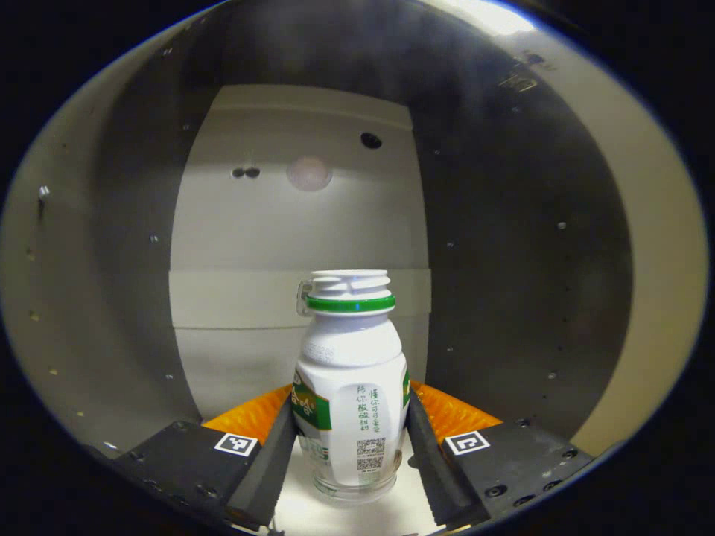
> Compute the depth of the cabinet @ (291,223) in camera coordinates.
280 mm
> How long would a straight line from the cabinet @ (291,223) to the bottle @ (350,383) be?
239 mm
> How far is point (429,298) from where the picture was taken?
350 mm
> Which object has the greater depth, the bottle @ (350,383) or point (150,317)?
Point (150,317)
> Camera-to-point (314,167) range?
290 mm
